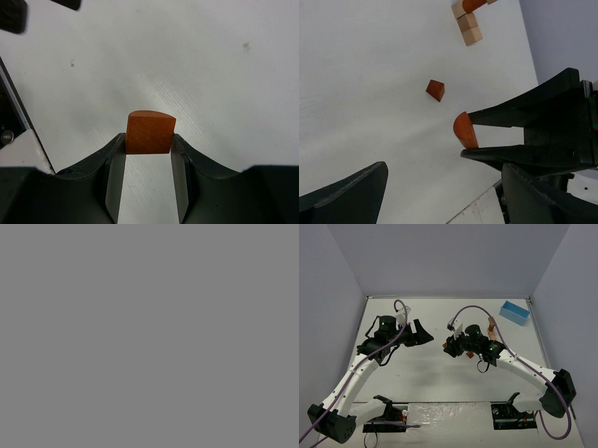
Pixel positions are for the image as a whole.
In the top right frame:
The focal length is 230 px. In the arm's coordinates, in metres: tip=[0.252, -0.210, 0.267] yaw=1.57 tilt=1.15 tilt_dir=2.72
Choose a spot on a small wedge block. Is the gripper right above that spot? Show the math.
Small wedge block: pixel (435, 90)
Where the gripper would land: (337, 165)
Offset right in the image ≈ 0.166 m
Offset up in the image ≈ 0.147 m
Image right, in the arm's axes = (cos(yaw), sin(yaw)) = (cos(1.57), sin(1.57)) = (0.001, 1.000)
Image up, in the arm's axes = (-sin(yaw), cos(yaw)) = (-1.000, 0.001)
Move = offset right × image right + offset up × image up = 0.166 × (0.001, 1.000) + 0.147 × (-1.000, 0.001) = (-0.147, 0.166) m
Target = tip + move = (0.252, -0.210) + (-0.147, 0.166) = (0.105, -0.044) m
Distance to move = √((-0.147)² + 0.166²) = 0.222 m
Lined up (within 0.02 m)? 0.222 ≥ 0.02, so no
